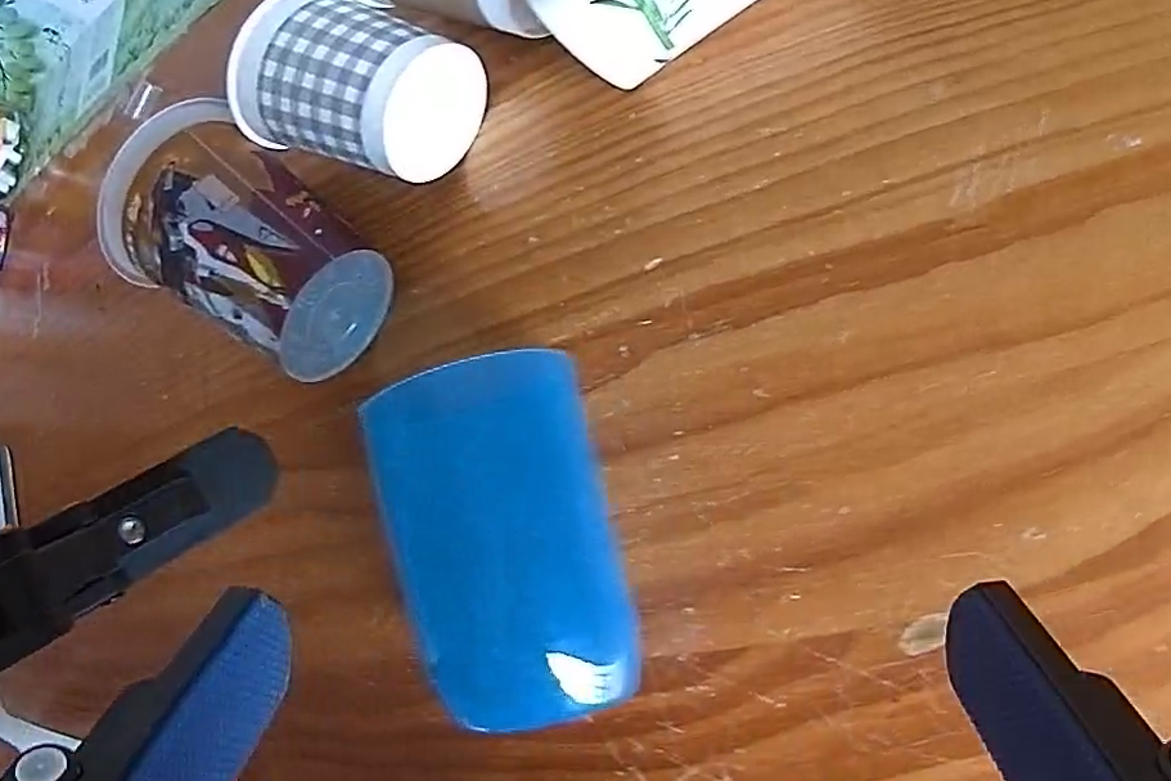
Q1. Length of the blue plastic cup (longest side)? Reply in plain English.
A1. In real life, the blue plastic cup is about 9.8 centimeters long.

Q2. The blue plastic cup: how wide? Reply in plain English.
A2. A gripper closing on the blue plastic cup needs an opening of about 6.0 centimeters.

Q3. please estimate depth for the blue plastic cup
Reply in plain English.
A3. From where the picture was taken, the blue plastic cup is about 19.7 centimeters away.

